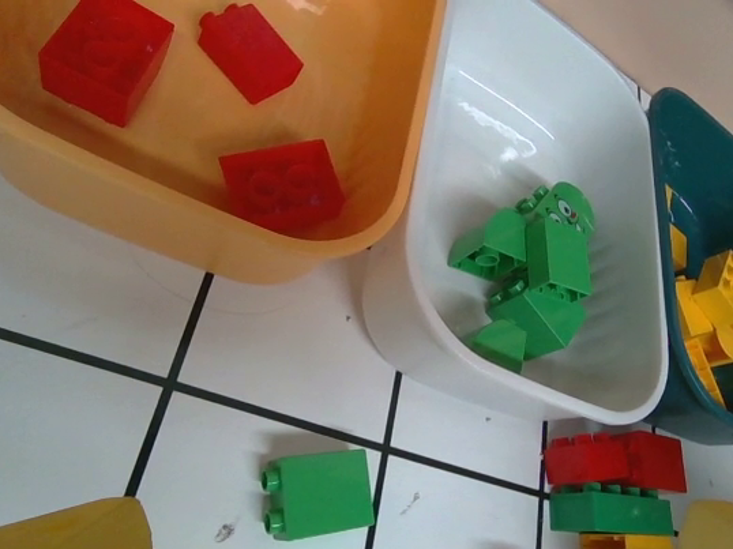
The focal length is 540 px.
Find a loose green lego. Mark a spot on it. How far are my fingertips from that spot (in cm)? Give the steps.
Where the fingertips would meet: at (414, 526), depth ≈ 9.4 cm
Loose green lego: at (318, 492), depth ≈ 21.4 cm
Ahead = object depth - fingertip depth = 21.4 - 9.4 = 12.0 cm
Right of the fingertips ≈ -3.6 cm
Down from the fingertips ≈ 3.0 cm
Distance = sqrt(ahead^2 + right^2 + down^2) = sqrt(12.0^2 + (-3.6)^2 + 3.0^2) = 12.9 cm
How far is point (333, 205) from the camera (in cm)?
24.3
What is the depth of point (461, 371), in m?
0.222
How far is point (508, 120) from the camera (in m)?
0.370
